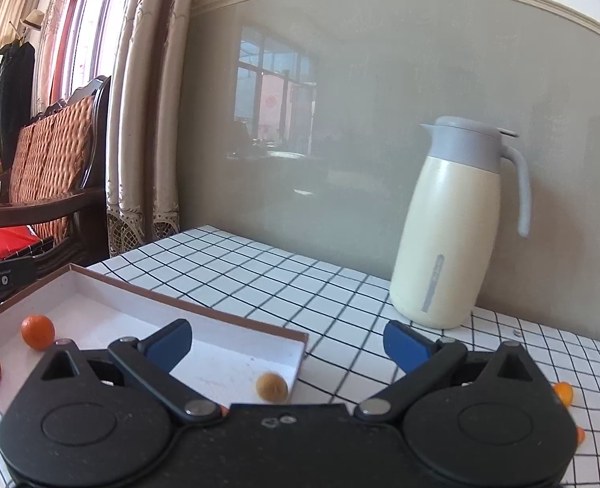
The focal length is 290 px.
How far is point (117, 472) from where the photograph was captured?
3.1 centimetres

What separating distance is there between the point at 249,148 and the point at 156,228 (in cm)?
29.4

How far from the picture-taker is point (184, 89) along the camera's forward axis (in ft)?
2.066

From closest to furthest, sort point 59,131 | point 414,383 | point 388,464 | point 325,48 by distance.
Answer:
point 388,464
point 414,383
point 325,48
point 59,131

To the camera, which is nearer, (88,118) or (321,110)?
(321,110)

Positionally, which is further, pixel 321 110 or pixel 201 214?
pixel 201 214

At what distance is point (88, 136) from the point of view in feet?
2.088

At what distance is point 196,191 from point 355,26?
511 mm

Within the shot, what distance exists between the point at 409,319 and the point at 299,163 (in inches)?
13.35

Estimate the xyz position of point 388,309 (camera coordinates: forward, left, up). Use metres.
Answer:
(0.406, -0.127, -0.093)

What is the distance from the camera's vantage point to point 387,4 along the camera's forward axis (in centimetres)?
38.3

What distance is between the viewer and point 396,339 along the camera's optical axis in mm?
116

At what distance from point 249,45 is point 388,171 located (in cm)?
39.8

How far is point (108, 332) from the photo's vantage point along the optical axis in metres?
0.275

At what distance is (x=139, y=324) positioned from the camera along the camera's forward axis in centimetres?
30.1

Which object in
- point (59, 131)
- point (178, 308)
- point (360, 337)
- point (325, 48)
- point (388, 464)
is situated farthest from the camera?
point (59, 131)

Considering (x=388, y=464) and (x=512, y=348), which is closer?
(x=388, y=464)

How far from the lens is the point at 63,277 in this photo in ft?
0.987

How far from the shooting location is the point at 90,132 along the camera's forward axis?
636mm

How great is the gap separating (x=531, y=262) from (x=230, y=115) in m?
0.651

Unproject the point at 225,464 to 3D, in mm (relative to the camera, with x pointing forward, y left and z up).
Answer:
(40, 12, -38)

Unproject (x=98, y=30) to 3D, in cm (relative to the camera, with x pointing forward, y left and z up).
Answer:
(91.5, 97.5, 106.7)

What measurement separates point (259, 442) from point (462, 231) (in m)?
0.343
